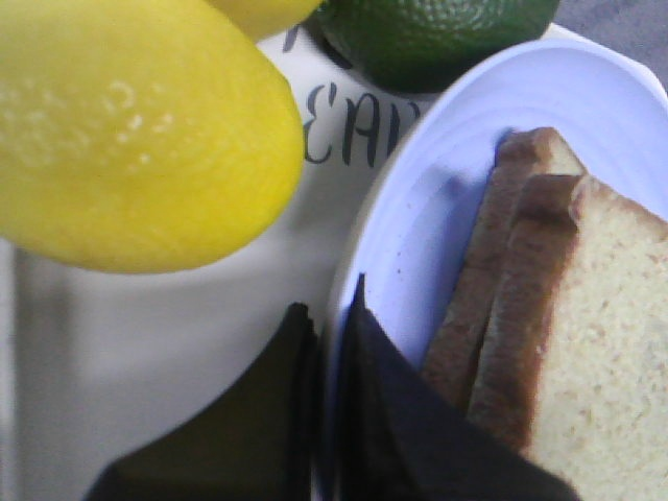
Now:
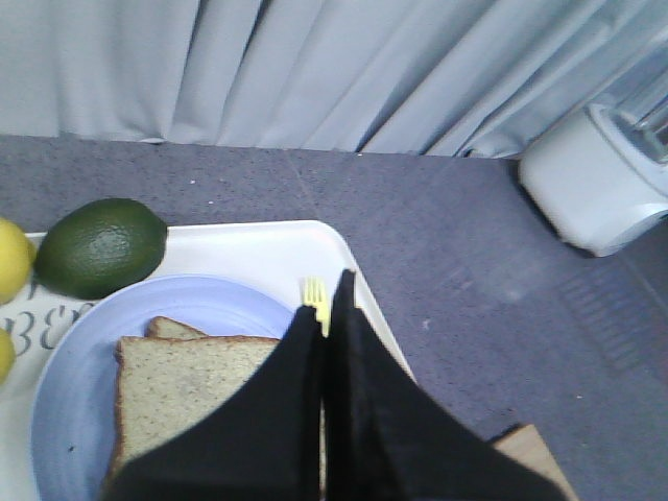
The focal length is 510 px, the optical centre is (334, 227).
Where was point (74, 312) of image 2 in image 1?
[354, 106]
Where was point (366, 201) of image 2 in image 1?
out of view
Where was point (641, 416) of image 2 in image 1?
out of view
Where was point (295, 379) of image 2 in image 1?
on the gripper
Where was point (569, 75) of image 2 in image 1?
out of view
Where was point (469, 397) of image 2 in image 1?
out of view
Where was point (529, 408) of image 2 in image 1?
out of view
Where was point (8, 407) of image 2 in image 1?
[248, 253]
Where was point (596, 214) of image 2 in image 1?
out of view
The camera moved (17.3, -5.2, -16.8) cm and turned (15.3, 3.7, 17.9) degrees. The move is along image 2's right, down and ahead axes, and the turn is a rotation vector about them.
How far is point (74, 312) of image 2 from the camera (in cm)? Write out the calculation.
Same point in image 1: (354, 106)
Lens distortion: small
With the camera's turn undone = (354, 106) rotated by (-15.3, -3.7, -17.9) degrees = (305, 247)
Parallax in x = 305 − 74 = 231 px
Pixels from centre = 305 − 334 = -29 px
Depth = (focal length × move right − pixels from centre × move ahead) ÷ parallax = (510 × 17.3 − (-29) × (-16.8)) ÷ 231 = (8823 − 487.2) ÷ 231 = 8335.8 ÷ 231 = 36.1 cm
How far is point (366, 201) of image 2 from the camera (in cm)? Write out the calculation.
Same point in image 1: out of view, so can't triangulate
Depth ≈ 63.3 cm
